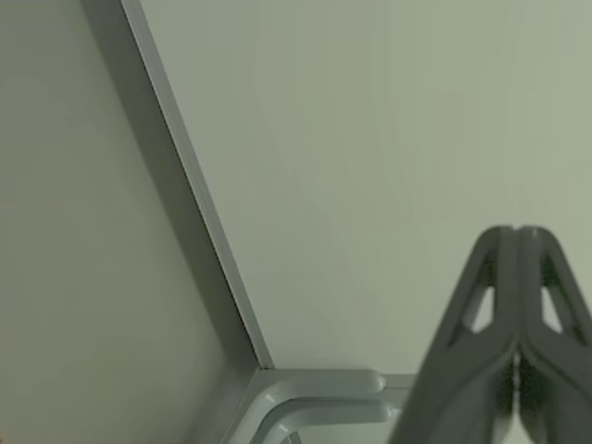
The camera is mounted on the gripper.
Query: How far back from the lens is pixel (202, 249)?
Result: 99.6 cm from the camera.
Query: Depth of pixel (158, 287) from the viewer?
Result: Its depth is about 90.9 cm.
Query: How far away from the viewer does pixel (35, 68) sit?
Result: 73.2 cm or so.
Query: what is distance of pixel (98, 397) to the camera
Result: Close to 81.0 cm.
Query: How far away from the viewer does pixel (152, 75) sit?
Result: About 78.7 cm from the camera.
